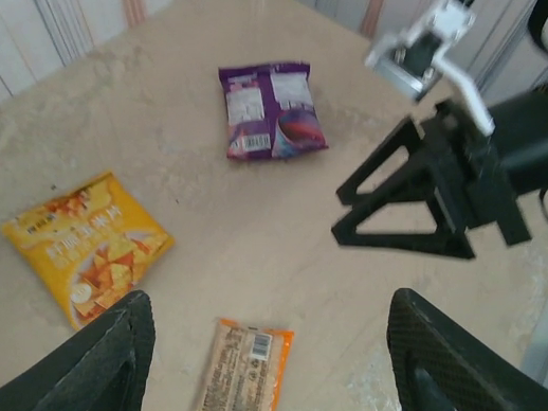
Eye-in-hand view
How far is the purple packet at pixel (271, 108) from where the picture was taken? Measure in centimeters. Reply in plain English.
The estimated depth of the purple packet at pixel (271, 108) from the camera is 55.6 centimeters.
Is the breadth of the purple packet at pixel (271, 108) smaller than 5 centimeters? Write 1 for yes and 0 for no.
0
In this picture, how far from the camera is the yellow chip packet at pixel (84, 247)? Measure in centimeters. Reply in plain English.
Along the camera's viewing axis, the yellow chip packet at pixel (84, 247) is 45.1 centimeters out.
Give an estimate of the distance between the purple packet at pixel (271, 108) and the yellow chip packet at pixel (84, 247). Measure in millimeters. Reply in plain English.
Measured in 3D, the distance from the purple packet at pixel (271, 108) to the yellow chip packet at pixel (84, 247) is 286 millimeters.
